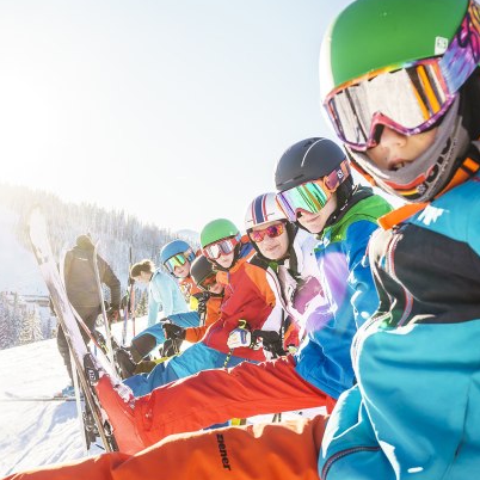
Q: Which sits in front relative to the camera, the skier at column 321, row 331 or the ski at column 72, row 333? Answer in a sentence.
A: Between the skier at column 321, row 331 and the ski at column 72, row 333, the one more in the foreground is the skier.
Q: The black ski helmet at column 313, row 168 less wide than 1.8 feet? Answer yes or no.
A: yes
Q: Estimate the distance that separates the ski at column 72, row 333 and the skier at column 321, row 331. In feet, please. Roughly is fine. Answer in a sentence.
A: A straight line from the ski at column 72, row 333 to the skier at column 321, row 331 would be 3 feet long.
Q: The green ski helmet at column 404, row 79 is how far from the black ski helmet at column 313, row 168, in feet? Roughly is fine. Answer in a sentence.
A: The segment joining the black ski helmet at column 313, row 168 and the green ski helmet at column 404, row 79 has a length of 2 feet.
